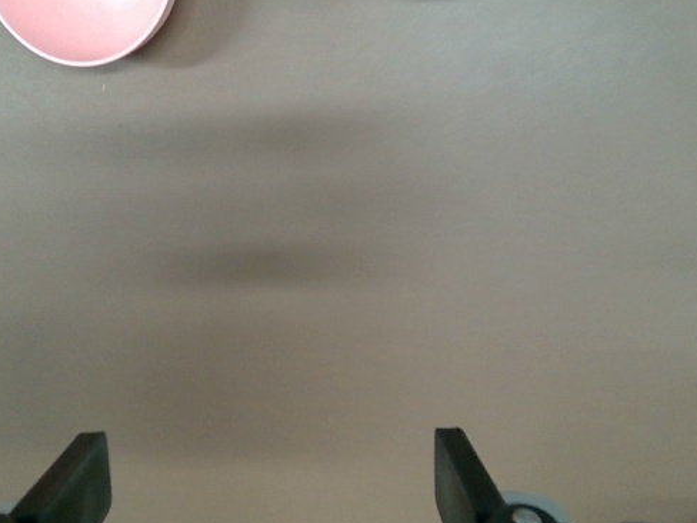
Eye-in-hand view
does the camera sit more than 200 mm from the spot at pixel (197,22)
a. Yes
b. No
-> a
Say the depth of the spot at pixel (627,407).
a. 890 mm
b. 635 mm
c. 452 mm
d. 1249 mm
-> c
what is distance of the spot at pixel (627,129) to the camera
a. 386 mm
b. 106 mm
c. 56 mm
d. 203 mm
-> a
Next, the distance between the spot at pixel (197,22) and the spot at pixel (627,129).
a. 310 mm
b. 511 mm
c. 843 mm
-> a
